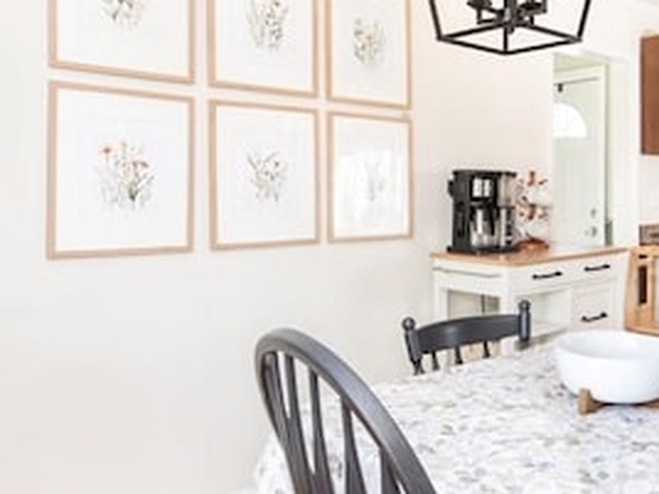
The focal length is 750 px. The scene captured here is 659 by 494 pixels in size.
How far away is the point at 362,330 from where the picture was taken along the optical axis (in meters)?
3.19

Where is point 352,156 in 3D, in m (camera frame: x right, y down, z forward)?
(0.11, -0.37, 3.12)

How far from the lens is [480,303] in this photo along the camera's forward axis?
3.54 meters

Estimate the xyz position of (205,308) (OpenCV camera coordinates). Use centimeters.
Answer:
(-41, 22, 283)

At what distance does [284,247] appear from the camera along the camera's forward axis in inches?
117

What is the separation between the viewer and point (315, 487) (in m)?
1.14

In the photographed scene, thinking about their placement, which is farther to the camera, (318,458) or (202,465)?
(202,465)

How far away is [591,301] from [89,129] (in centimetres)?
217

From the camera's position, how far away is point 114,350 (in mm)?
2670

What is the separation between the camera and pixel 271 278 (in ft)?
9.72

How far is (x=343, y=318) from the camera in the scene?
10.3 ft

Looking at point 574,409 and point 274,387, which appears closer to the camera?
point 274,387

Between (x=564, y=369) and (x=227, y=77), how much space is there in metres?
1.77

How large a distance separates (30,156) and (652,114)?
3442mm

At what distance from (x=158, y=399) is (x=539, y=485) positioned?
1.87m

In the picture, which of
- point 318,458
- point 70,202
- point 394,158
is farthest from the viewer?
point 394,158

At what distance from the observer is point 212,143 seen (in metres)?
2.80

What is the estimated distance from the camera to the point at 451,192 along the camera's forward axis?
337 cm

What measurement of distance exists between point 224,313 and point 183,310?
152 mm

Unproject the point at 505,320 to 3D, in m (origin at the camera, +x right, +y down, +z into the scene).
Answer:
(0.49, 0.21, 2.03)

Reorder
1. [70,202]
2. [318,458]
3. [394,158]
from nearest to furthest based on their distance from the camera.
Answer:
[318,458], [70,202], [394,158]

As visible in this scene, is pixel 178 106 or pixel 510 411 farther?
pixel 178 106

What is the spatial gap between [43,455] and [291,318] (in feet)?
3.01
